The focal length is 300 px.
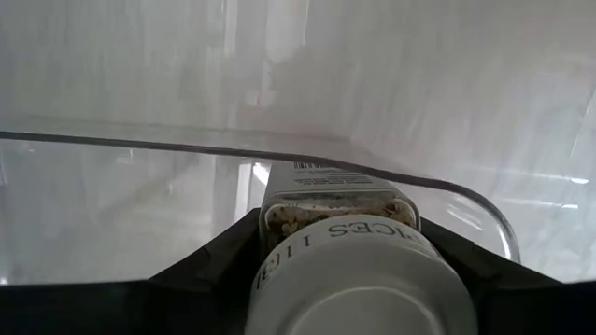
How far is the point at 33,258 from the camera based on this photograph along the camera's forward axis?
0.647ft

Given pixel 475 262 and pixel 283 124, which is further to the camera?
pixel 283 124

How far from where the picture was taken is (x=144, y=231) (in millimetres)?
195

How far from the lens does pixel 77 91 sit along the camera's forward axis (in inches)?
6.84

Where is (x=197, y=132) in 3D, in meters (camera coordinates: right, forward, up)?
(-0.060, 0.182, 0.021)

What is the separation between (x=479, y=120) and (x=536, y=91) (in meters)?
0.038

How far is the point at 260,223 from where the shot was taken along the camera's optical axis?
0.281ft

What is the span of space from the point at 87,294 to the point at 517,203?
23.8 centimetres

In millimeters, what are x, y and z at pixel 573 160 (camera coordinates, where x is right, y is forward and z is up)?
(179, 194, 5)

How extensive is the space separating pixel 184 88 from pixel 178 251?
105mm

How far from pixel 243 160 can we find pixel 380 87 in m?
0.093

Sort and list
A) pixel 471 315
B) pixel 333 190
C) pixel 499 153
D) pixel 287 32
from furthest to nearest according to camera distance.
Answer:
pixel 499 153
pixel 287 32
pixel 333 190
pixel 471 315

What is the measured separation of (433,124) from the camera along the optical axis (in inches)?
7.31

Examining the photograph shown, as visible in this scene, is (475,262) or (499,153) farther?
(499,153)

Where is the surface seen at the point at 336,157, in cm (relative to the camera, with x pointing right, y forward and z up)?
(2.4, 18.8, 0.6)

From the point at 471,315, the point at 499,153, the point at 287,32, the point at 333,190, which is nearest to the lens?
the point at 471,315

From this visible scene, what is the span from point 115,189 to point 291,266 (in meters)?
0.167

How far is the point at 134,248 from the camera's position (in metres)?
0.198

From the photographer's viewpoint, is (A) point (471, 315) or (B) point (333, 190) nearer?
(A) point (471, 315)

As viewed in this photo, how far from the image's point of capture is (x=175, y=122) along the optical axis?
180 mm

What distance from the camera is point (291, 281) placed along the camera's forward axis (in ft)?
0.213

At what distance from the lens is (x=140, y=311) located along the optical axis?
0.036 m

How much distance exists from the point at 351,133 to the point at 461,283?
5.14 inches
